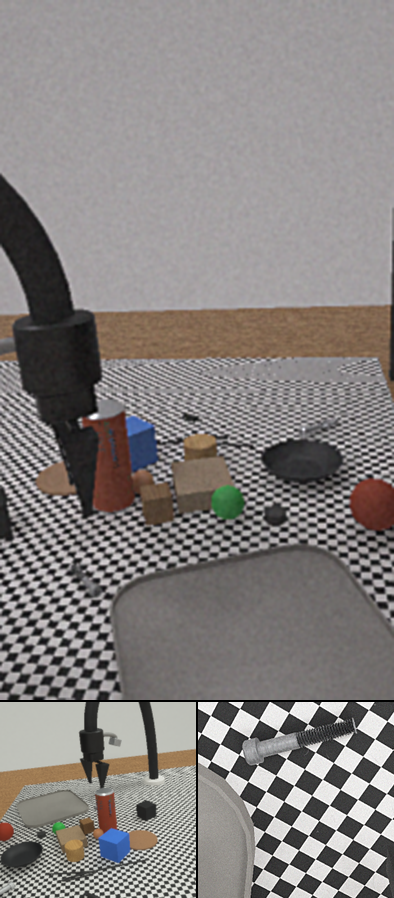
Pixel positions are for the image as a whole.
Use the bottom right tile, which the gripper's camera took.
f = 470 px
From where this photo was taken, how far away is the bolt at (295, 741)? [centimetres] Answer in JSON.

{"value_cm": 21.9}

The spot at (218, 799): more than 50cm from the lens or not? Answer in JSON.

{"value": false}

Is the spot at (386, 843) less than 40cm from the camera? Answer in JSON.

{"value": true}

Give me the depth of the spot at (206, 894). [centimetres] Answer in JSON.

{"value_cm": 26.9}

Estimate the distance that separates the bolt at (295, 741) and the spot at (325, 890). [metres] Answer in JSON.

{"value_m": 0.093}

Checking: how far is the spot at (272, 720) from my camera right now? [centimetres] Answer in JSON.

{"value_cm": 22.6}

